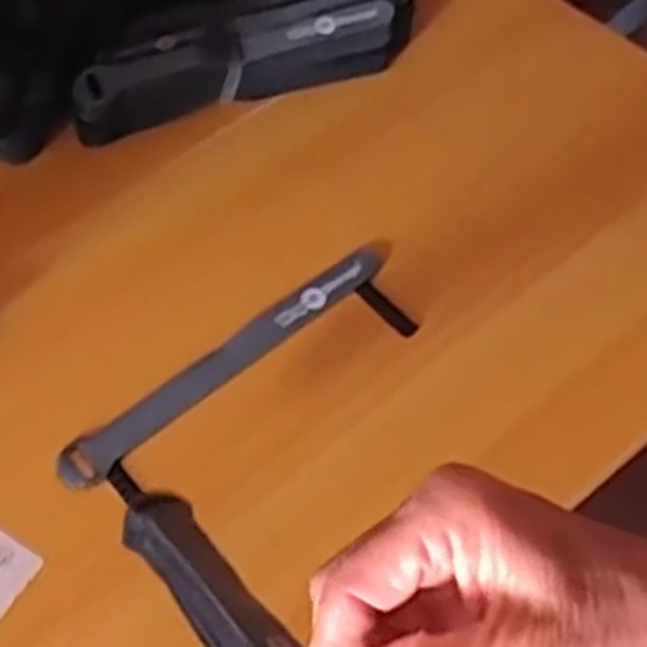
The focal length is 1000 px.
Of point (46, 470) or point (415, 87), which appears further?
point (415, 87)

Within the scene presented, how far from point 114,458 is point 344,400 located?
4.67 inches

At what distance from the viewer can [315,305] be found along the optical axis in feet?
1.742

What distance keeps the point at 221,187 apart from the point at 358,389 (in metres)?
0.155

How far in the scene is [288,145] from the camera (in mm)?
599

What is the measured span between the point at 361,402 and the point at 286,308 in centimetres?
6.4

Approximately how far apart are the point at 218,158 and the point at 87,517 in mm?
234

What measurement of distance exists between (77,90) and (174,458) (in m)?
0.233

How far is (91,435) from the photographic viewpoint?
0.498m

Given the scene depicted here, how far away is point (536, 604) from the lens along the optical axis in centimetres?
27.1

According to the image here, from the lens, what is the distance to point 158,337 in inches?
21.17

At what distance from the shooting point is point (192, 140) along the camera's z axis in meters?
0.601

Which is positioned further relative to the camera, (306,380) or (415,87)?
(415,87)

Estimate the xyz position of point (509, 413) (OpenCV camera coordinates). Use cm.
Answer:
(9.2, 4.4, 50.7)

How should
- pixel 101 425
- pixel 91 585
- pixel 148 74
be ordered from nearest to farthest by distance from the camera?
pixel 91 585 → pixel 101 425 → pixel 148 74

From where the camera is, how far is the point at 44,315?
1.772ft

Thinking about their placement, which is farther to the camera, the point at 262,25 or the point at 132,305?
the point at 262,25

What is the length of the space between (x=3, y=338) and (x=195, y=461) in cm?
12.8

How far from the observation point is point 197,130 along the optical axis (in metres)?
0.604

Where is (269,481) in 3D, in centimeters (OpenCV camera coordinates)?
(-2.7, 7.8, 50.1)

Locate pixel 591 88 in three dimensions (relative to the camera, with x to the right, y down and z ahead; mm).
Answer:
(158, -139, 594)

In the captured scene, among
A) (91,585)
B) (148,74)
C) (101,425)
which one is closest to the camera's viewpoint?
(91,585)

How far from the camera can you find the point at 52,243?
0.569 metres
